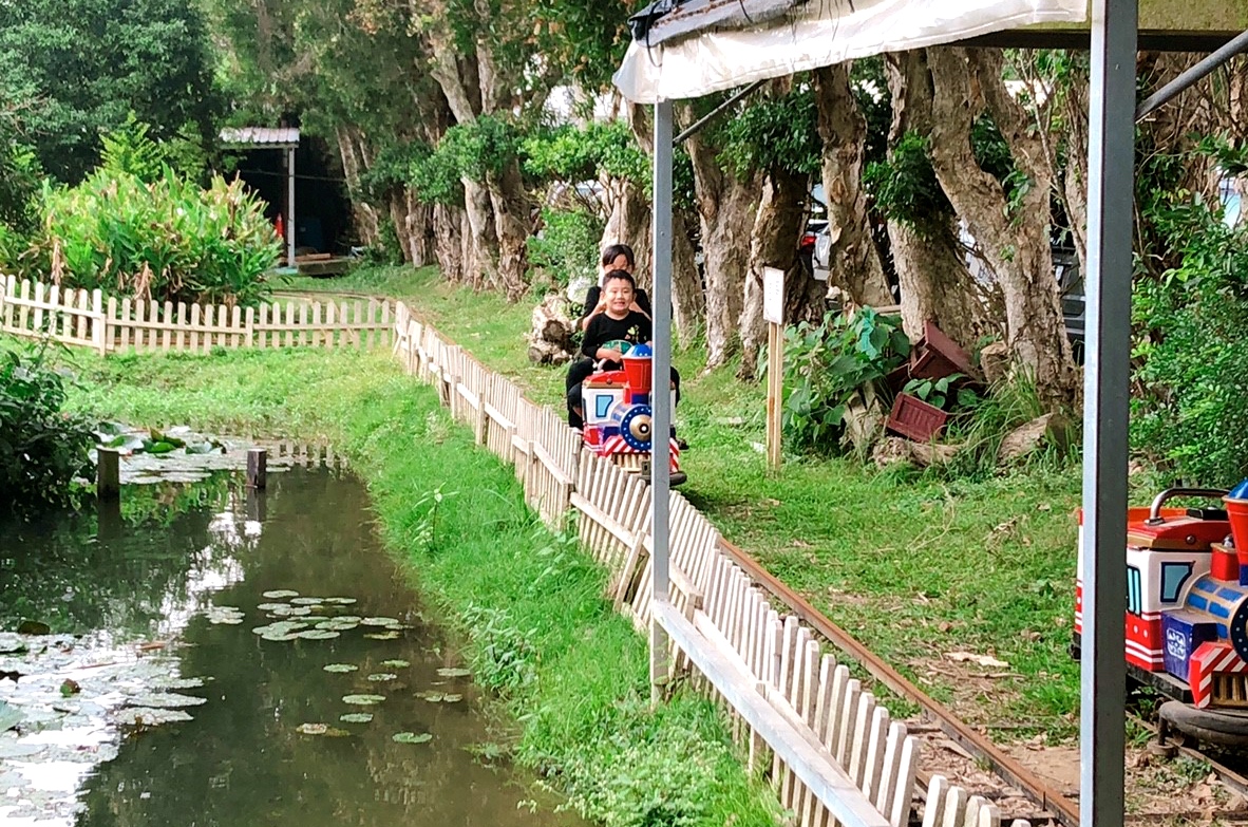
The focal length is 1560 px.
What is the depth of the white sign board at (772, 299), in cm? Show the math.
Edge pixels: (773, 268), (773, 323)
Actual size ~ 37.5 cm
Apparent size = 323 - 268 = 55 px
Depth = focal length * actual size / apparent size = 1560 * 37.5 / 55 = 1063.6 cm
